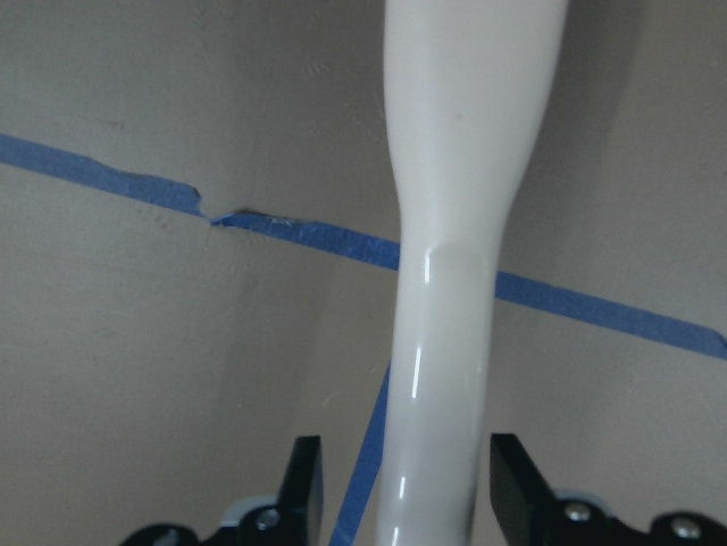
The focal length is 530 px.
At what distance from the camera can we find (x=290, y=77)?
16.5 centimetres

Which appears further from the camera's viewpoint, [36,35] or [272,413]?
[272,413]

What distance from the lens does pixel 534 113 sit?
117mm

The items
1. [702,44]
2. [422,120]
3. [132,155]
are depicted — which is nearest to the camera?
[422,120]

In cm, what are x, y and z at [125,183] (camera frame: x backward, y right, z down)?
(-17.9, -8.2, -3.1)

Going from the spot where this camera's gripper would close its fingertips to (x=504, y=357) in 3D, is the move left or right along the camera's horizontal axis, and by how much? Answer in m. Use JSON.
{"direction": "right", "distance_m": 0.039}

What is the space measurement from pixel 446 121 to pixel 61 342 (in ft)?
0.56

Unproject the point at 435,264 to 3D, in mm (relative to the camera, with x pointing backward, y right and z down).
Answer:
(-122, 16, -2)

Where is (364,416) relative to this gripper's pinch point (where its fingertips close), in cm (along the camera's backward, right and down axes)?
(-4.5, -1.3, -0.2)

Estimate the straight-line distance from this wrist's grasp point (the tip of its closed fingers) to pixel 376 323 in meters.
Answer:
0.05

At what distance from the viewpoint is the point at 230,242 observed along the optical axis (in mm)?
184

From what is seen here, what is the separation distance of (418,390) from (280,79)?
0.10 meters

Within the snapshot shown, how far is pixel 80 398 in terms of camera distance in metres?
0.21

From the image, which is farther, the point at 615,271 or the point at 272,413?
the point at 272,413

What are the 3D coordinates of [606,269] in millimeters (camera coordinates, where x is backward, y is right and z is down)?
(-179, 82, -2)

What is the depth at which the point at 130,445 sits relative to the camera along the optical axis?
0.712 feet

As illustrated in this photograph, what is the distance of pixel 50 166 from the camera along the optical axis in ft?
0.59

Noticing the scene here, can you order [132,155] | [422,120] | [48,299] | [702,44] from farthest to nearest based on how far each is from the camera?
[48,299] > [132,155] > [702,44] > [422,120]

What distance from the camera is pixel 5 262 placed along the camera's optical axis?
0.630ft

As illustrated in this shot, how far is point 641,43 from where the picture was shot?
15.5cm

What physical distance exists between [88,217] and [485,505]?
7.46 inches

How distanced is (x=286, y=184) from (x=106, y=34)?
2.81 inches

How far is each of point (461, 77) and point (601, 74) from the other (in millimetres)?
72

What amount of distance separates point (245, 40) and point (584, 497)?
0.689ft

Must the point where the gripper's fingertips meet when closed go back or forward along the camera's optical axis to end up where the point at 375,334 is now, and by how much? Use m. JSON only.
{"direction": "forward", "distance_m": 0.033}

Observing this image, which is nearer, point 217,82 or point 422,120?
point 422,120

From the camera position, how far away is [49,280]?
19.4cm
